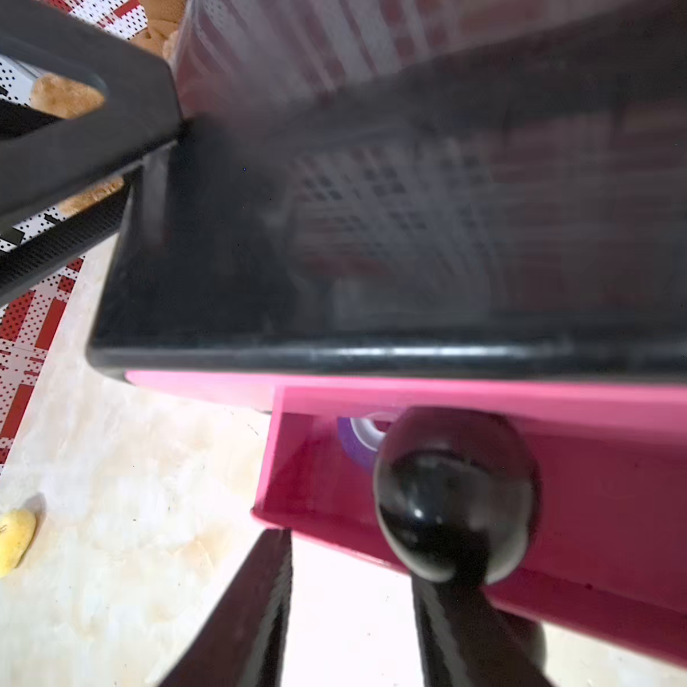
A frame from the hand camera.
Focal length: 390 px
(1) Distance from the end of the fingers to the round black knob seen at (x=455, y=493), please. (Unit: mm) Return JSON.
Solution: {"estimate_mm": 43}
